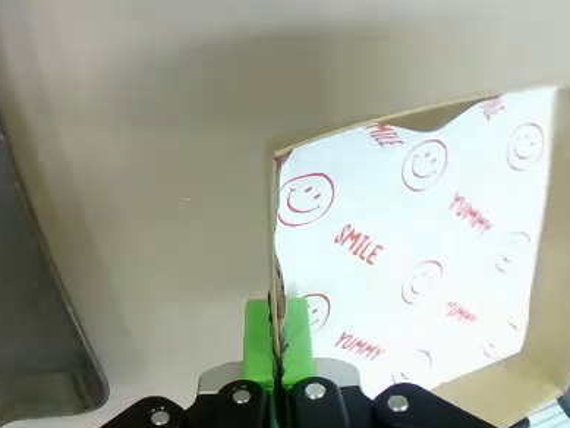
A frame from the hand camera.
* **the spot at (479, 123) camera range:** 16 cm.
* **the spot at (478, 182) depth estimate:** 17 cm.
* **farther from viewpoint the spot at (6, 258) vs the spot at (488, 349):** The spot at (6, 258).
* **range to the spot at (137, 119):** 27 cm.
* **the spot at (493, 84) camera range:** 29 cm.
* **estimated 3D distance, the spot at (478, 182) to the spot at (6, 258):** 26 cm.
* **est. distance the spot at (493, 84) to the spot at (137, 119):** 20 cm.
